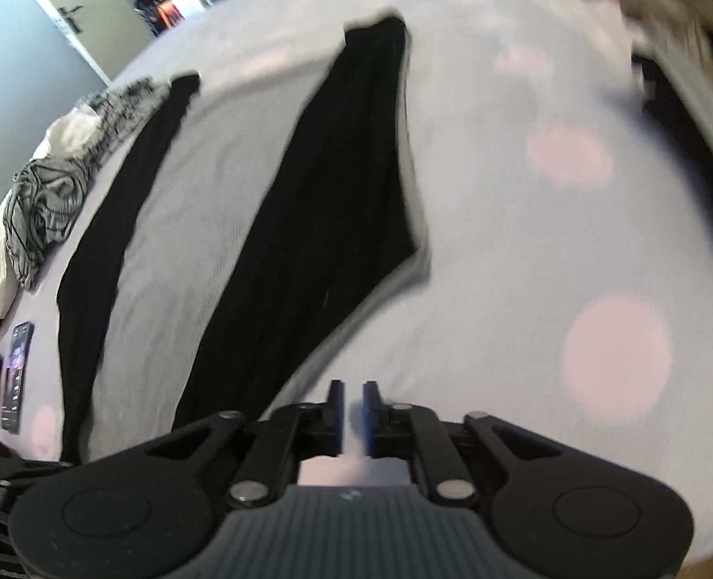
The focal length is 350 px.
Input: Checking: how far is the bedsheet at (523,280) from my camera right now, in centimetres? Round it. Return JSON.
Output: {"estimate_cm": 19}
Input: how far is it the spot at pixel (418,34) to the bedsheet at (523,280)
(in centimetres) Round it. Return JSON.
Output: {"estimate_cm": 37}
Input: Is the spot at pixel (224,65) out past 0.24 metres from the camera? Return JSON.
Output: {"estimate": true}
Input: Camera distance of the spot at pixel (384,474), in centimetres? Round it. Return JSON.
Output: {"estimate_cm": 16}
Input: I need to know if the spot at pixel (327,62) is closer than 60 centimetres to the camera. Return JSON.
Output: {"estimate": true}
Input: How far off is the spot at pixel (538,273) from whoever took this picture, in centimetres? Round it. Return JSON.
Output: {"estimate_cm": 19}
